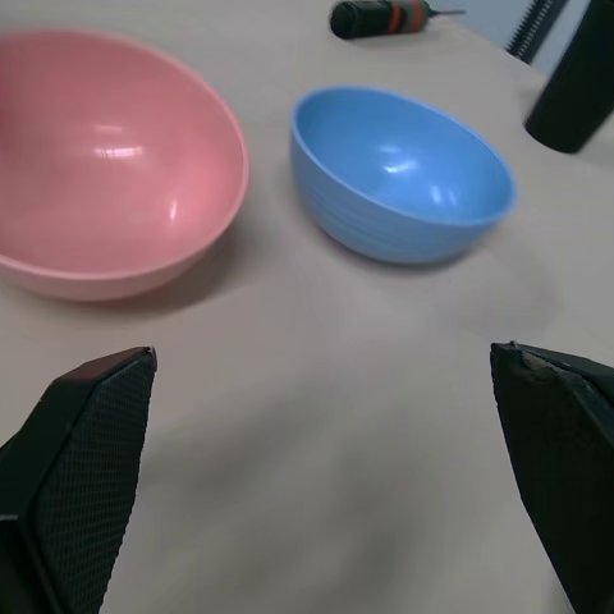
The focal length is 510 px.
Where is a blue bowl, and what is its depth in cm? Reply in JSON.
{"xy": [397, 179], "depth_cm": 33.7}
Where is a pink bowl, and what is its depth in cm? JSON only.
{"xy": [104, 178], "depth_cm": 27.6}
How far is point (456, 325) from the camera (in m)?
0.286
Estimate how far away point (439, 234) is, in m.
0.255
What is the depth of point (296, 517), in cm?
19.3
